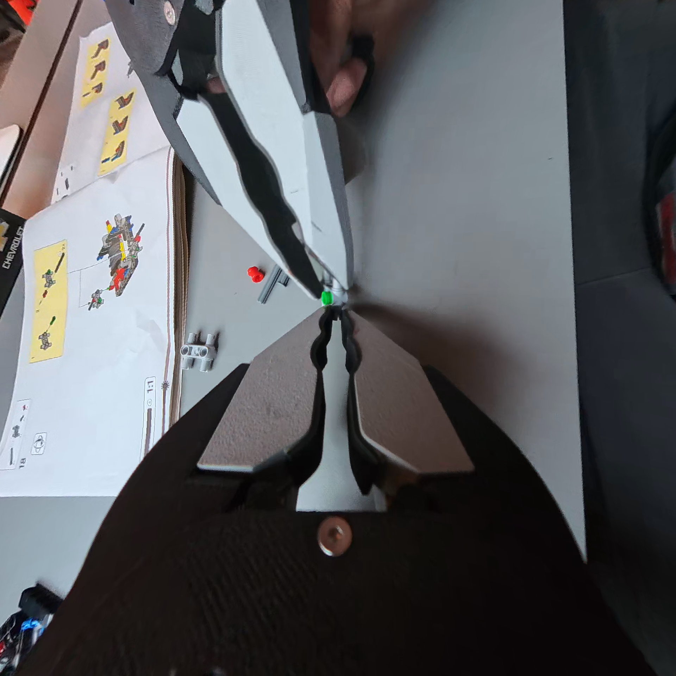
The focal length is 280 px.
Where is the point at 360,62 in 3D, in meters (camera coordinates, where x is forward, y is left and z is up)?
(0.147, -0.012, 0.143)

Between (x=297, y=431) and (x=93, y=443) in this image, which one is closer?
(x=297, y=431)

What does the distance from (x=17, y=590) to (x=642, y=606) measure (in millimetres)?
400

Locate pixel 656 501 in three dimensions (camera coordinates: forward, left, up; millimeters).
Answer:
(168, -189, -97)

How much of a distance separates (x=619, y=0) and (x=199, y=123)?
372 millimetres

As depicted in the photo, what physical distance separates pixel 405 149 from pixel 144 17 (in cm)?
12.8

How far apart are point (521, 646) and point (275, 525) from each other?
0.039 meters

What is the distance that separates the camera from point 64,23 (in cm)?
42.6

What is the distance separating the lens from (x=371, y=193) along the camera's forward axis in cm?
16.8

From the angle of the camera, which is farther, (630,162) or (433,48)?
(630,162)

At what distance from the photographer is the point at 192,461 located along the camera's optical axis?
0.066 m

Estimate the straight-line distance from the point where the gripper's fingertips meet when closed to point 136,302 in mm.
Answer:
159

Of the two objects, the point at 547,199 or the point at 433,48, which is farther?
the point at 433,48

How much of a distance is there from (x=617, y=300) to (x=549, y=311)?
12.0cm

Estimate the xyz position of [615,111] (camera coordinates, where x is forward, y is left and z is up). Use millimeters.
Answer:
(215, -211, 172)

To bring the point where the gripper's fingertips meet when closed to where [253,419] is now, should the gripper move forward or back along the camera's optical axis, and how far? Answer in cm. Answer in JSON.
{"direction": "back", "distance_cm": 7.6}

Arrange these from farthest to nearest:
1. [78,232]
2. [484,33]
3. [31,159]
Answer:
[31,159]
[78,232]
[484,33]

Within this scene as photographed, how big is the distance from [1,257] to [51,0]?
0.533 meters

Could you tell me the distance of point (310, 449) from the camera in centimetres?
7.1

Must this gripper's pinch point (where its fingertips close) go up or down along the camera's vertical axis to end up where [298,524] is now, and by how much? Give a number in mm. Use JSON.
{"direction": "down", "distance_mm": 49}

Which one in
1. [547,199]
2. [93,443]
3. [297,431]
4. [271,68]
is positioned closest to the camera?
[297,431]

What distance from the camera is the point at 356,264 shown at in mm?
161

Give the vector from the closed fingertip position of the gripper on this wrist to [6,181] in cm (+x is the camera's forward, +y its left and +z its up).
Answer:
(21.9, 43.4, 18.9)

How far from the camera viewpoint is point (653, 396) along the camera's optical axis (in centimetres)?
17.8

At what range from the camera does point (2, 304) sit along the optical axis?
0.964 ft

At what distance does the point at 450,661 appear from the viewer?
38 millimetres

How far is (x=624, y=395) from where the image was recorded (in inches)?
7.20
